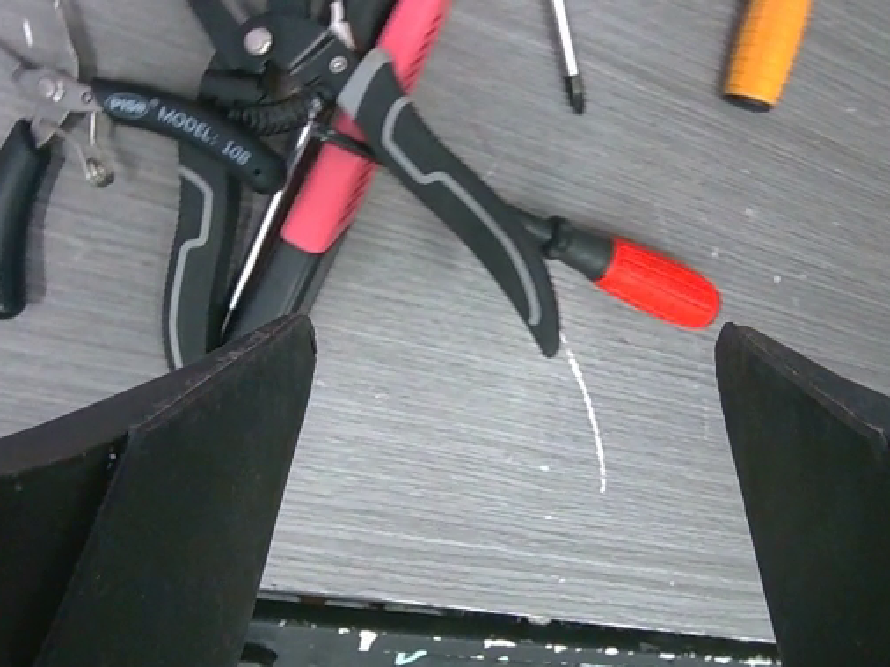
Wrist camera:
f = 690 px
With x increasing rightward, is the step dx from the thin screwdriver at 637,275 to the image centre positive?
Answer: no
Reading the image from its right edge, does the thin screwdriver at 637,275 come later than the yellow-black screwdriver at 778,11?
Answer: yes
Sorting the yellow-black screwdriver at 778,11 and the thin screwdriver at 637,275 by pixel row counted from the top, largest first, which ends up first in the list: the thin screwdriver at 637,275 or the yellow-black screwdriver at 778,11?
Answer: the thin screwdriver
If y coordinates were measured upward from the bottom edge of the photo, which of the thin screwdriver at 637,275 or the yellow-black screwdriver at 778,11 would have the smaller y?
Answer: the thin screwdriver
